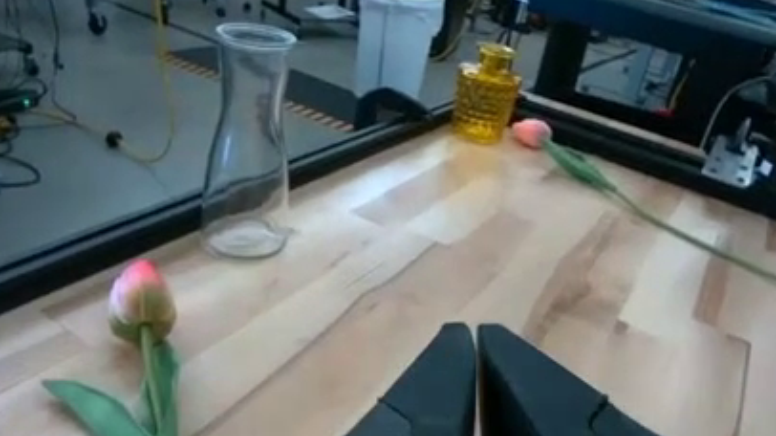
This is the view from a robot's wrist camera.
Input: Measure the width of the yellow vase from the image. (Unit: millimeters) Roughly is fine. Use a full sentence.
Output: To fit around the yellow vase, the fingers should spread 65mm.
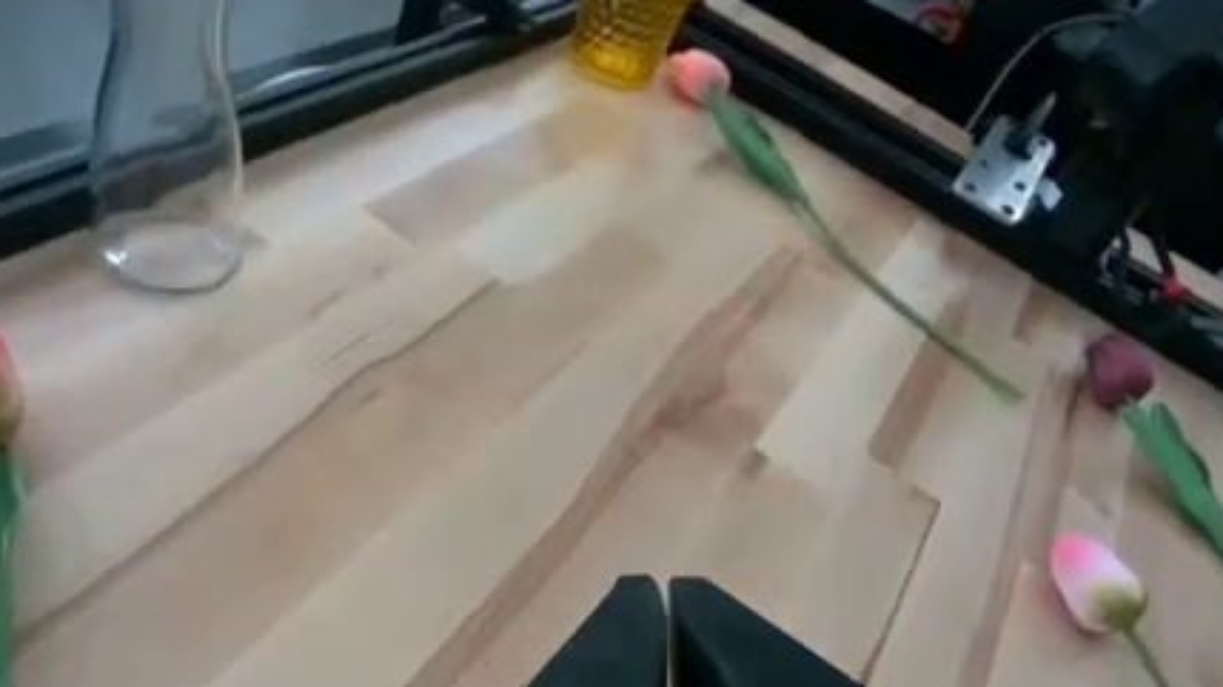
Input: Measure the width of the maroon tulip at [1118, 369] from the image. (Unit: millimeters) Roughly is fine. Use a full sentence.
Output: To fit around the maroon tulip at [1118, 369], the fingers should spread 40mm.
